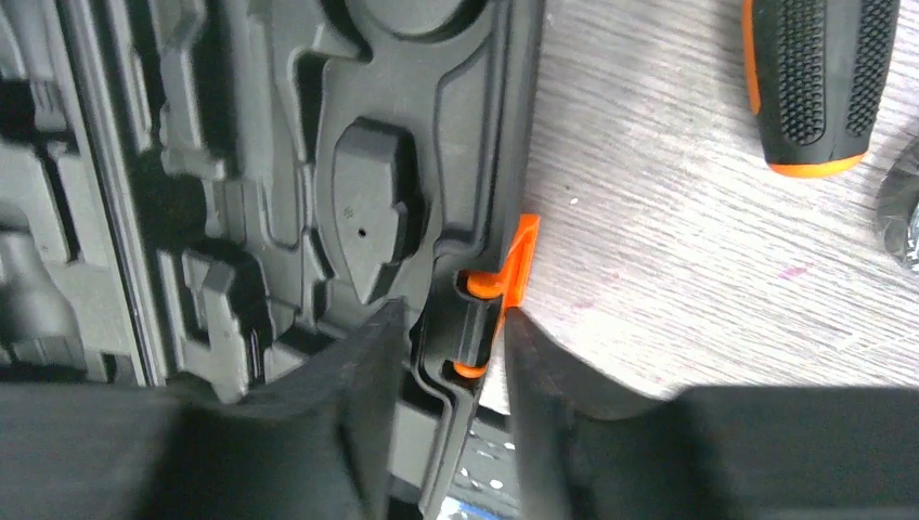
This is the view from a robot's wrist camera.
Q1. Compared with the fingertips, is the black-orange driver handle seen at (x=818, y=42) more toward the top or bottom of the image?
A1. top

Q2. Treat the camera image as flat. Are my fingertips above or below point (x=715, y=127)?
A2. below

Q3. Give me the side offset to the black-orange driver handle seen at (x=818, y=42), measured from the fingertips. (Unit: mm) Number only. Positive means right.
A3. 86

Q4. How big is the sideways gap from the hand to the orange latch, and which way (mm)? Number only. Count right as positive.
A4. 10

